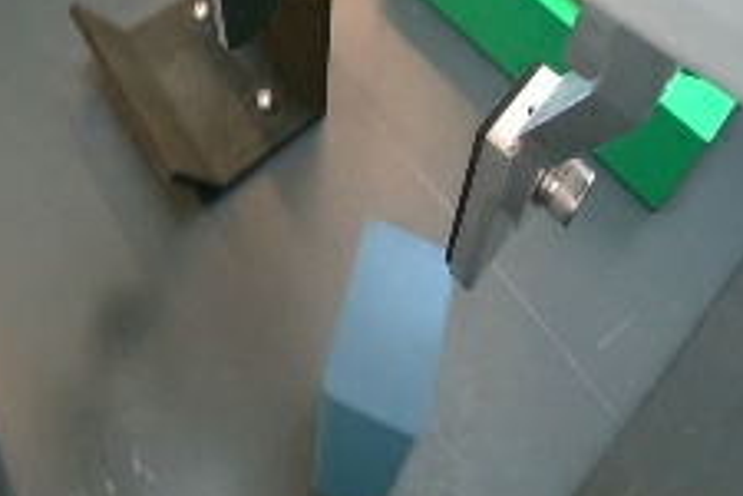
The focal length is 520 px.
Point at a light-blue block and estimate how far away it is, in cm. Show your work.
Pixel: (384, 355)
Endpoints: (328, 361), (434, 382)
Size in pixels = sqrt((434 - 328)^2 + (382 - 361)^2) = 108 px
Actual size: about 3.3 cm
Distance from the camera = focal length * actual size / size in pixels = 520 * 3.3 / 108 = 15.9 cm
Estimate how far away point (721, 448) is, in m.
0.21
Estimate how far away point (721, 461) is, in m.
0.21
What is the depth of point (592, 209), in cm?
30.8
